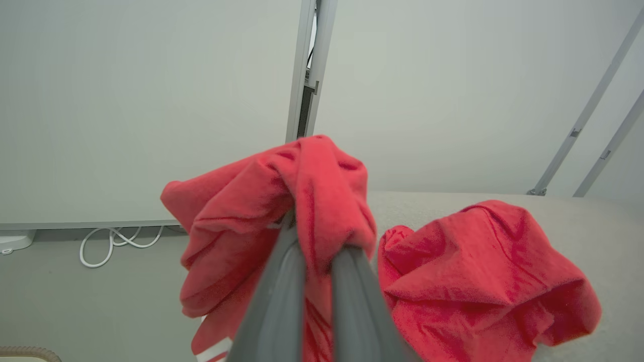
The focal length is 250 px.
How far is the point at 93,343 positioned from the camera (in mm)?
465

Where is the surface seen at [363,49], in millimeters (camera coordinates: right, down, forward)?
(107, -321, 602)

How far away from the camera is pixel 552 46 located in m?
0.74

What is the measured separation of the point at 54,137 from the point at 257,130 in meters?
0.45

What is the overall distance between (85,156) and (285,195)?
71.3cm

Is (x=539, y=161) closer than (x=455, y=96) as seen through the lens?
No

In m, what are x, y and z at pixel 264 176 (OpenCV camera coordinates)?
(-0.019, -0.001, 0.084)

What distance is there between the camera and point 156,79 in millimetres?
519

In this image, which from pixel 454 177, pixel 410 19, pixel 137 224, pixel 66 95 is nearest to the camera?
pixel 66 95

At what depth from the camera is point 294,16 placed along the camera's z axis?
532 millimetres

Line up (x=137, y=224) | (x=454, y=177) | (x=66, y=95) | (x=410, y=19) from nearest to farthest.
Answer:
(x=66, y=95) < (x=410, y=19) < (x=137, y=224) < (x=454, y=177)

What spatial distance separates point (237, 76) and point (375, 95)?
36.0 centimetres

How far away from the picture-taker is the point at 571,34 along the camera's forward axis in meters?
0.73

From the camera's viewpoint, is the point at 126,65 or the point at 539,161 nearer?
the point at 126,65

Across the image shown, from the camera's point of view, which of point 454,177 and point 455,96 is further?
point 454,177

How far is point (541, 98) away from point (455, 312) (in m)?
1.01

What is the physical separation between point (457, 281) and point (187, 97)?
61.1 centimetres

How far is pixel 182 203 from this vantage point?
147 millimetres

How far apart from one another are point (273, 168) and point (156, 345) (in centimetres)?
62.3

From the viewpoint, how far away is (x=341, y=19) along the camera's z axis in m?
0.56

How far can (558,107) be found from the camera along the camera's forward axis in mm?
882

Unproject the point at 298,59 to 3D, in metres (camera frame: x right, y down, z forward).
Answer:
(-0.052, -0.285, 0.579)

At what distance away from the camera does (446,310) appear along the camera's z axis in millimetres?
193
